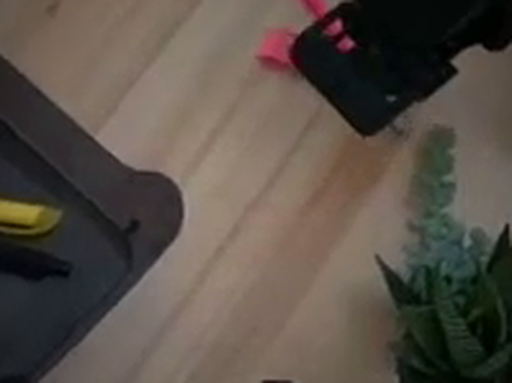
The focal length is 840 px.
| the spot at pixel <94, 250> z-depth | 438mm. |
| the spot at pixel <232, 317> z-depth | 447mm. |
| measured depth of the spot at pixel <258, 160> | 483mm. |
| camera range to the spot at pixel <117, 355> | 424mm. |
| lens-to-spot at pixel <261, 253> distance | 464mm. |
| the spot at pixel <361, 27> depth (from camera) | 383mm. |
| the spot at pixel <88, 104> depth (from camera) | 468mm. |
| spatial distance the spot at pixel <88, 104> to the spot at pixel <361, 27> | 163mm. |
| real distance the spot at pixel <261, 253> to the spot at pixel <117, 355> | 98mm. |
